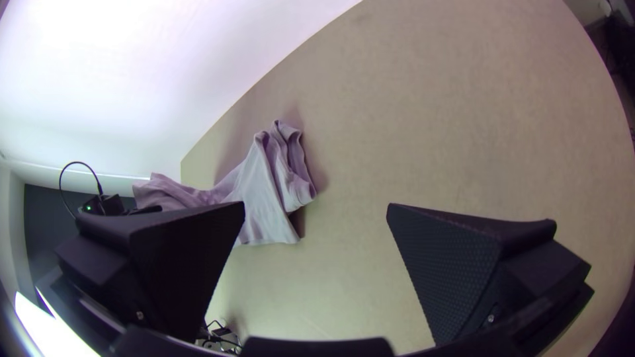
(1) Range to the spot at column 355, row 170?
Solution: Around 12.1 in.
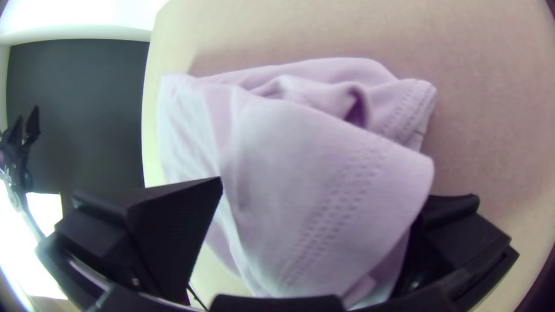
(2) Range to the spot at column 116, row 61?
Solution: Around 42.3 in.
